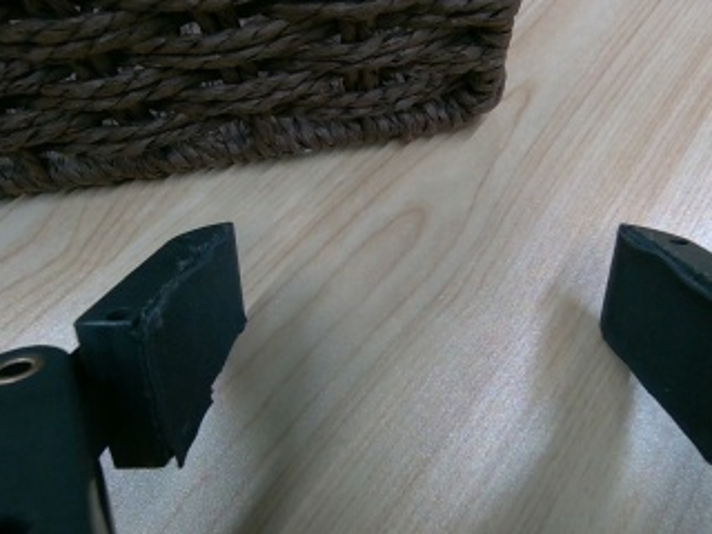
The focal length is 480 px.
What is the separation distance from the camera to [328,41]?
95mm

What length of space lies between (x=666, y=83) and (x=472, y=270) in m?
0.080

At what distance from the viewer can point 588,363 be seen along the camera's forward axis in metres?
0.096

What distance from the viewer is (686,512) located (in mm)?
84

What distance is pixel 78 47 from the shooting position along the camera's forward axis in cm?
9.1

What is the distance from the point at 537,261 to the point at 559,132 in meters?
0.038

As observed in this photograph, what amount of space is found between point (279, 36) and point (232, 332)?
57 mm

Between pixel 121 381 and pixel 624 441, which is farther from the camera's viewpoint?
pixel 624 441

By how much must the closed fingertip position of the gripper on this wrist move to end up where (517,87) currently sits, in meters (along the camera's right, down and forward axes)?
(0.026, -0.051, 0.017)

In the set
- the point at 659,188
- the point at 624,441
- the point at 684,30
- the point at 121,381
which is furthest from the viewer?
the point at 684,30

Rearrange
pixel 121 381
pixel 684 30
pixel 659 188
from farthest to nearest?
pixel 684 30, pixel 659 188, pixel 121 381

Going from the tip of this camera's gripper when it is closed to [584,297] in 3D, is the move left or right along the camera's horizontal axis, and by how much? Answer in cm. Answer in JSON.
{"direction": "right", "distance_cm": 3.2}

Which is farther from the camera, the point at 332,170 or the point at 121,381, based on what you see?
the point at 332,170

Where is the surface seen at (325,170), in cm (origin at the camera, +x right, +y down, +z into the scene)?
(-0.7, -2.4, 12.1)

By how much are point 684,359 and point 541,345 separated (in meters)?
0.030

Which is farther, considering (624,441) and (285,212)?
(285,212)

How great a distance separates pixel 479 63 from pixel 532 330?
0.058m

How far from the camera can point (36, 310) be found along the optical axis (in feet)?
0.361

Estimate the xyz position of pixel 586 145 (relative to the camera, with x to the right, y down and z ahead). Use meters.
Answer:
(0.059, -0.031, 0.119)

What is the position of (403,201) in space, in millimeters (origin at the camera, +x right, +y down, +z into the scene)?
(12, -16, 115)

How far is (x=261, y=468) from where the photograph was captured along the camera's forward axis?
9.3cm

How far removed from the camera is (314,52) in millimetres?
96

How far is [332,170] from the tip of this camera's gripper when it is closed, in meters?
0.036

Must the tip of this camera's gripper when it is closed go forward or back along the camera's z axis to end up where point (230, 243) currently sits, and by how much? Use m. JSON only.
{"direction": "back", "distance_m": 0.022}

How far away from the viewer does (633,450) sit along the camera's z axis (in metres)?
0.089

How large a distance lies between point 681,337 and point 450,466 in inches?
1.82

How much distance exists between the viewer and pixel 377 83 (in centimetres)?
10.7
